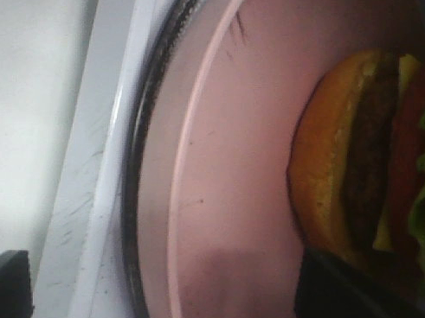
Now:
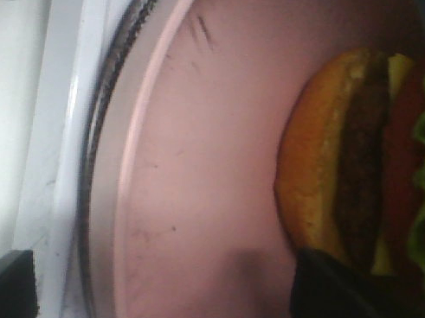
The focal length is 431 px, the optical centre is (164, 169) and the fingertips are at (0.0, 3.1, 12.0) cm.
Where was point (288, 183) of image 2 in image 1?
[301, 168]
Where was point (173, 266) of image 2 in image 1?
[199, 235]
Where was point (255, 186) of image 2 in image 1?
[271, 169]
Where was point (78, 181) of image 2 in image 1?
[125, 150]
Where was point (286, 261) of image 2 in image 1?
[293, 240]
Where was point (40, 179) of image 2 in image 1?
[85, 152]
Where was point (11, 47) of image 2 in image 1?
[58, 32]
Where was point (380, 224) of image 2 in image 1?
[383, 204]
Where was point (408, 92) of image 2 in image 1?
[416, 88]
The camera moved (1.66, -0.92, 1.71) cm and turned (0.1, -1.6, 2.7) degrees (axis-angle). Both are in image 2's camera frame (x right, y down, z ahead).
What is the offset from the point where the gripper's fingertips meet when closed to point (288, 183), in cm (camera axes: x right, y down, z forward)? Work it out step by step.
Same point in image 1: (301, 168)
Lens distortion: small
Without the rotation = (301, 168) rotated by (-0.1, 1.6, -2.7) degrees = (314, 162)
Parallax in x = 314 - 288 = 26 px
Pixels from centre = 314 - 164 = 150 px
Depth = (focal length × move right - pixels from centre × move ahead) / parallax = (431 × 1.66 - 150 × 1.71) / 26 = (715.46 - 256.5) / 26 = 458.96 / 26 = 17.7 cm
Right of the camera = (x - centre x) × depth / focal length = (288 - 164) × 17.7 / 431 = 5.1 cm
Down from the camera = (y - centre y) × depth / focal length = (183 - 169) × 17.7 / 431 = 0.6 cm
From the fingertips = (right, down, depth) - fingertips = (5.1, 0.6, 17.7) - (0.0, 3.1, 12.0) = (5.1, -2.5, 5.7) cm
Would the fingertips close on that exact spot? no
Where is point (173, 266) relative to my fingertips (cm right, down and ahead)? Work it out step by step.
Same point in image 1: (199, 235)
Lens distortion: small
Without the rotation = (199, 235) rotated by (-0.1, 1.6, -2.7) degrees = (214, 234)
Parallax in x = 214 - 173 = 41 px
Pixels from centre = 214 - 164 = 50 px
Depth = (focal length × move right - pixels from centre × move ahead) / parallax = (431 × 1.66 - 50 × 1.71) / 41 = (715.46 - 85.5) / 41 = 629.96 / 41 = 15.4 cm
Right of the camera = (x - centre x) × depth / focal length = (173 - 164) × 15.4 / 431 = 0.3 cm
Down from the camera = (y - centre y) × depth / focal length = (266 - 169) × 15.4 / 431 = 3.5 cm
From the fingertips = (right, down, depth) - fingertips = (0.3, 3.5, 15.4) - (0.0, 3.1, 12.0) = (0.3, 0.4, 3.4) cm
Would the fingertips close on that exact spot? no
